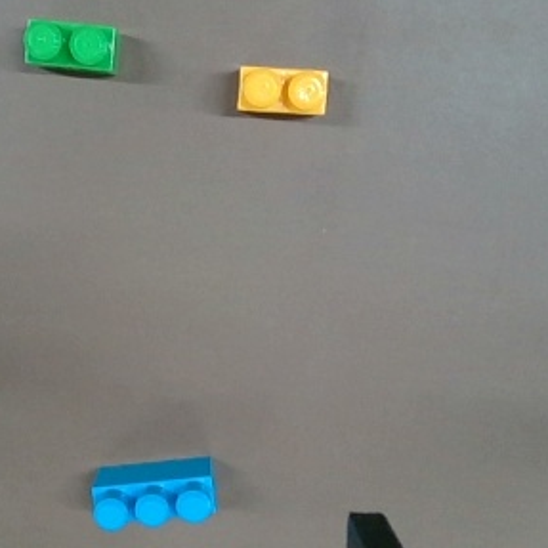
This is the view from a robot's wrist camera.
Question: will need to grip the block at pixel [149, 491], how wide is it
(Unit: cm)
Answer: I'd put it at 5.0 cm.

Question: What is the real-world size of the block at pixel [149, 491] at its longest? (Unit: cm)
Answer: Around 9.5 cm long.

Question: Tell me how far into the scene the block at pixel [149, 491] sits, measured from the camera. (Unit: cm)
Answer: Roughly 57.0 cm.

